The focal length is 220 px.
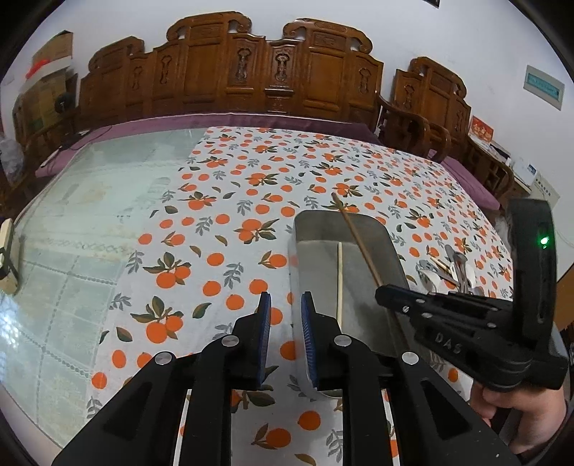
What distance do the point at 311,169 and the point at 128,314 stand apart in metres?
0.420

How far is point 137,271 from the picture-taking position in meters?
0.237

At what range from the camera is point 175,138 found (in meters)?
0.511

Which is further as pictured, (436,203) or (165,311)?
(436,203)

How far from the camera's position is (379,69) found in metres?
0.927

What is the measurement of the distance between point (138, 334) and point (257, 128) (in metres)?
0.602

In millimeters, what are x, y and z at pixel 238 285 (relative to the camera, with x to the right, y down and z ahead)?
(-55, 48, 249)

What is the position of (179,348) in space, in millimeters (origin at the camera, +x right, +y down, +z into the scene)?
(-109, 107, 187)

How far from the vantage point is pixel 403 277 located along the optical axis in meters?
0.219

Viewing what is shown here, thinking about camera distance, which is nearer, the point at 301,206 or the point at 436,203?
the point at 301,206

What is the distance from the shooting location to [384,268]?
0.838 feet

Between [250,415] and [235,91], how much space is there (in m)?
1.350

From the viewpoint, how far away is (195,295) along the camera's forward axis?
23.2 cm

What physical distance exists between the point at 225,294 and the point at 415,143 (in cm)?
90.9

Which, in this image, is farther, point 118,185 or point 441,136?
point 441,136

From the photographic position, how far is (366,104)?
1064mm

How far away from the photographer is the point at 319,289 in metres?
0.255
